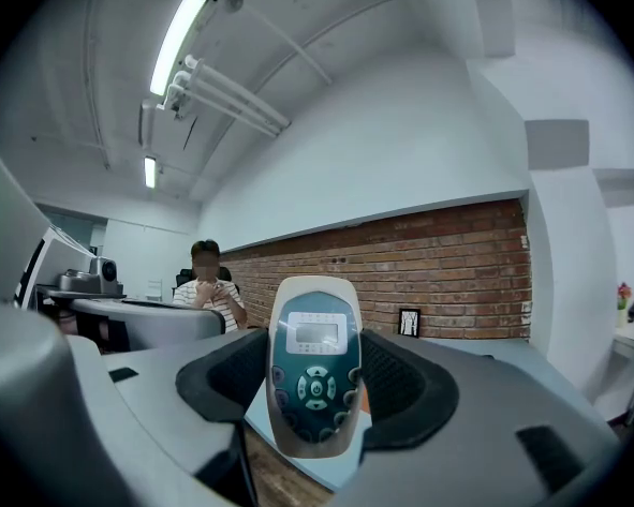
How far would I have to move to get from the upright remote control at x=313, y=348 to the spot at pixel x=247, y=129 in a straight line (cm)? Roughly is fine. I get 292 centimetres.
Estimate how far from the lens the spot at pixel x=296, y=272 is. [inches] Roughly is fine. About 55 inches from the camera.
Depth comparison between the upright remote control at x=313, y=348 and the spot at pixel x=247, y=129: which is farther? The spot at pixel x=247, y=129 is more distant.
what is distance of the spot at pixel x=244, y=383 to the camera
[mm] It's roughly 65 millimetres from the lens.
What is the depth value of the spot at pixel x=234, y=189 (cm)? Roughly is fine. It's roughly 240 centimetres from the lens.
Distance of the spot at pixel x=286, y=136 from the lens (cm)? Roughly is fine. 160 centimetres or so.
